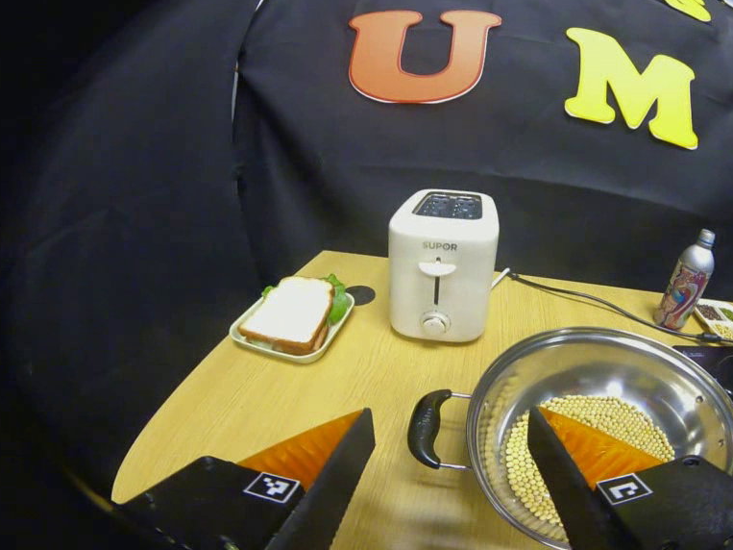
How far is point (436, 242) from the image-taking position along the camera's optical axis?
0.29m

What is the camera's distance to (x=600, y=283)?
52.8 cm

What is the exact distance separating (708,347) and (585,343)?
219 millimetres

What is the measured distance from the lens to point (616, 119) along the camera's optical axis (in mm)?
381

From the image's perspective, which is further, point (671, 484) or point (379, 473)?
point (379, 473)

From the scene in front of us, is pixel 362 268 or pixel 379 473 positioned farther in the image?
pixel 362 268

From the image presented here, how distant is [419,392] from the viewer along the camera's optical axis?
284mm

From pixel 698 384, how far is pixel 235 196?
862 mm

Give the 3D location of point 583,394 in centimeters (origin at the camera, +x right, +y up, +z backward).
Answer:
(21.3, -14.3, -23.4)

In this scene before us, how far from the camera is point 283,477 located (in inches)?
3.36

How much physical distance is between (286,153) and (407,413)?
23.34 inches

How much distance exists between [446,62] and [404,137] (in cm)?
19.7

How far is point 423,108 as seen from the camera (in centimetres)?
49.5

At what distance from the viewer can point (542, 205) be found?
50.4 centimetres

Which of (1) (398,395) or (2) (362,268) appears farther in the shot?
(2) (362,268)

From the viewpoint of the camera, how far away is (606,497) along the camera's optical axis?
0.146 ft

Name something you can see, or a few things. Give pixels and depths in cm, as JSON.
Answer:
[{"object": "steel pot", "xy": [607, 372], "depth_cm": 22.8}, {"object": "table", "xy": [384, 387], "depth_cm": 29.5}, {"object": "white toaster", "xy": [443, 266], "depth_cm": 28.7}, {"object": "plate", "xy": [313, 356], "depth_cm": 32.4}]

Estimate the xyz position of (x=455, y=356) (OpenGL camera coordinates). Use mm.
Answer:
(97, -105, -325)
